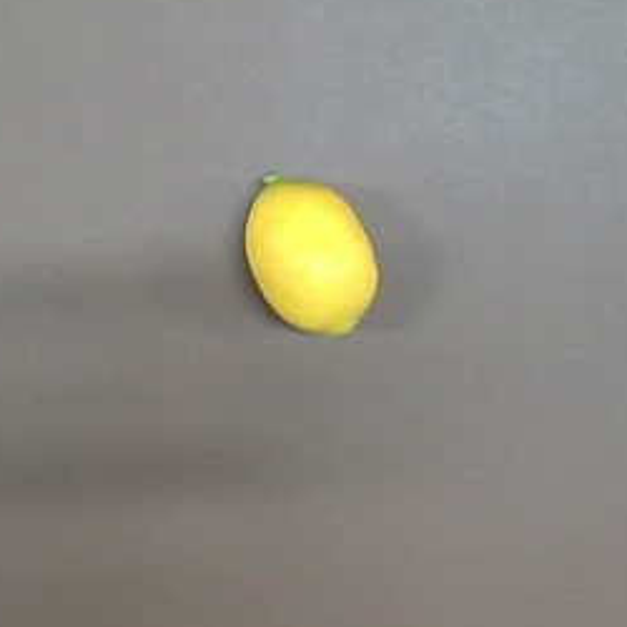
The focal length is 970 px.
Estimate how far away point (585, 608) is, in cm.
60.3
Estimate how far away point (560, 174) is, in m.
0.535
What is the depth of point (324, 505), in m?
0.590
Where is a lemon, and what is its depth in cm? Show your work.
Location: (309, 247)
Endpoints: (312, 184), (312, 332)
Size in pixels = 332 - 184 = 148 px
Real size ~ 7.7 cm
Distance from the camera = focal length * real size / size in pixels = 970 * 7.7 / 148 = 50.5 cm
